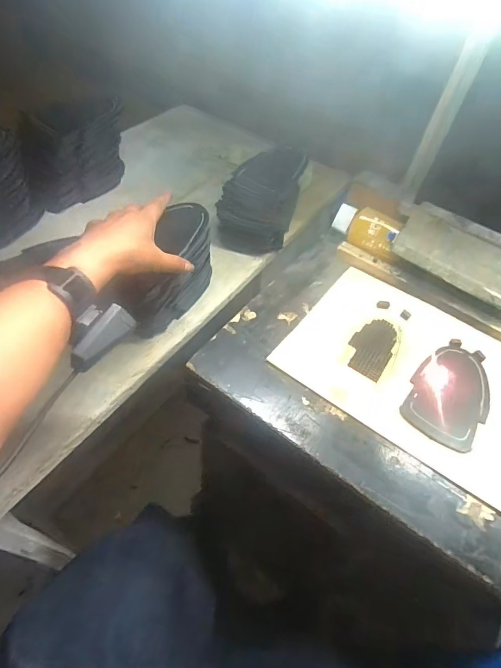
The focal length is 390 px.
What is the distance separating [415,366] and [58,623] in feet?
1.806

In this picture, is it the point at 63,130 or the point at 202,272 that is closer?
the point at 202,272

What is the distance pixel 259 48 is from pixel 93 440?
1046 mm

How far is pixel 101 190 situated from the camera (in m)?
0.754

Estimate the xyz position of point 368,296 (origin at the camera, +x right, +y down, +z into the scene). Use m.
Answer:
(0.186, -0.059, 0.614)

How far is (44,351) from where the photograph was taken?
335 millimetres

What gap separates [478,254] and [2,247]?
0.770 m

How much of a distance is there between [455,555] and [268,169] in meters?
0.620

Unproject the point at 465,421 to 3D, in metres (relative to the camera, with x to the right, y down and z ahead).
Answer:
(0.268, 0.109, 0.486)

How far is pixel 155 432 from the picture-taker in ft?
3.883

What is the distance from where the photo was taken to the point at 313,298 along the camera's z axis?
0.603 meters

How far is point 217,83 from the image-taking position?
86.5cm

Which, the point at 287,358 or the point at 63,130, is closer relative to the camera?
the point at 287,358

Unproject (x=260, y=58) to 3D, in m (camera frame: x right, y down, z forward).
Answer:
(0.021, -0.598, 0.844)

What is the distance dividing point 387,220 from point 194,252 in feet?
1.084

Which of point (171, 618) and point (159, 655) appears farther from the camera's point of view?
point (171, 618)

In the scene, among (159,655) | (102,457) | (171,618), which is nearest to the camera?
(159,655)

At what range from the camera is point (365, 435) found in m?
0.468

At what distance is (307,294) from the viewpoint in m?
0.608

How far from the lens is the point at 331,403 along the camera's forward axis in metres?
0.491

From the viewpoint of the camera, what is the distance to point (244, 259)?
0.673 meters

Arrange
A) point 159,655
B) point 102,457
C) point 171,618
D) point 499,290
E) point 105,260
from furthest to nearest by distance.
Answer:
point 102,457
point 499,290
point 171,618
point 159,655
point 105,260

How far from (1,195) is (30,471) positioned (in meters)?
0.446
